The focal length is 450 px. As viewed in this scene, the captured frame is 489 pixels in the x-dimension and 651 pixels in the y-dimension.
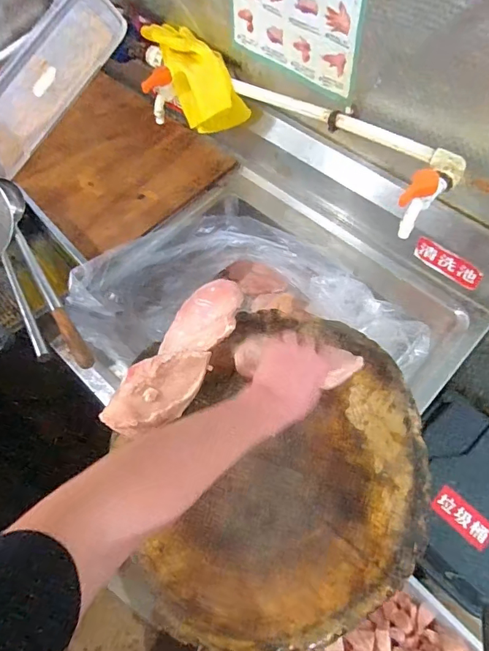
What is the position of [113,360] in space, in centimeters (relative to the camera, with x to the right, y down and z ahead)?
(-22.1, 5.9, 75.0)

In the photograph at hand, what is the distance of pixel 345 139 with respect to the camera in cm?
74.8

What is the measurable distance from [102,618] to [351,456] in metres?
0.982

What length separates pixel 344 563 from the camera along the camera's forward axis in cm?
52.8

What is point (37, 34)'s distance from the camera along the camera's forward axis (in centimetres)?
94.2

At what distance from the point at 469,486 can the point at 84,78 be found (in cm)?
113.2

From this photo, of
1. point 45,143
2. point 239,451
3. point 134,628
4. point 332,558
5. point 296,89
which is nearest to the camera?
point 239,451

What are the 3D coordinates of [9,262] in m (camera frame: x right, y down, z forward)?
(-0.430, -0.115, 0.815)

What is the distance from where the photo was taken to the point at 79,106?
3.201 ft

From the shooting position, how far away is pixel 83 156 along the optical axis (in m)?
0.941

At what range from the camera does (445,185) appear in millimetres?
612

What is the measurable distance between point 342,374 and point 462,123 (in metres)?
0.376

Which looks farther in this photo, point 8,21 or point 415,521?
point 8,21

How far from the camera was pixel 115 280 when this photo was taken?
2.722 ft

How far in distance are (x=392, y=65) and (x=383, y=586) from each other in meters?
0.664

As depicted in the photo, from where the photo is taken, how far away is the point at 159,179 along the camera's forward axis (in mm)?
928

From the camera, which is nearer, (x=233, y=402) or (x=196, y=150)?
(x=233, y=402)

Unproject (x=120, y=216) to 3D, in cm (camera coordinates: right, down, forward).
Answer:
(-24.7, -21.8, 88.6)

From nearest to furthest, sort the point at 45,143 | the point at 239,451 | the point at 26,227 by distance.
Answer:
1. the point at 239,451
2. the point at 26,227
3. the point at 45,143

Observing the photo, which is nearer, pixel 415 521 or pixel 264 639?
pixel 264 639

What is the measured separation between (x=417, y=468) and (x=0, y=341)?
687 mm

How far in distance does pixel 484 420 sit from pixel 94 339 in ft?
2.870

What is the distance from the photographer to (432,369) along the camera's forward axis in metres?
0.733
